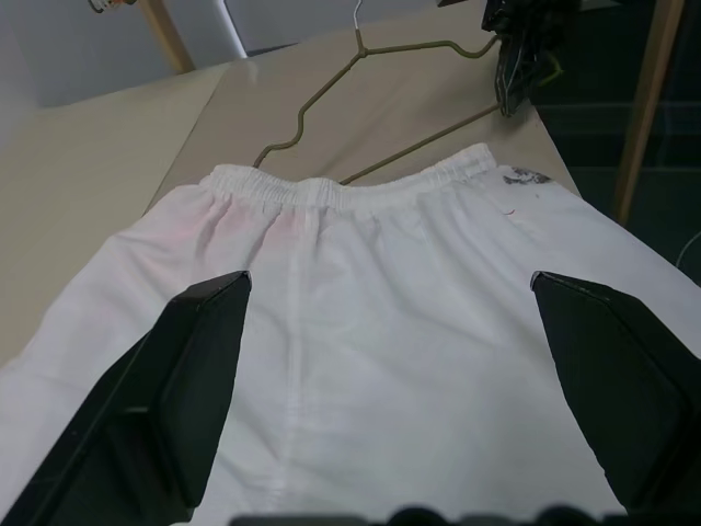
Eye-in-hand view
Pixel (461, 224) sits 11.3 inches from the camera.
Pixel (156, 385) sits 2.4 inches from the camera.
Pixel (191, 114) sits 22.8 inches from the camera.
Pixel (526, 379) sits 8.4 inches from the camera.
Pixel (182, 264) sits 12.5 inches from the camera.
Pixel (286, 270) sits 11.6 inches from the camera.
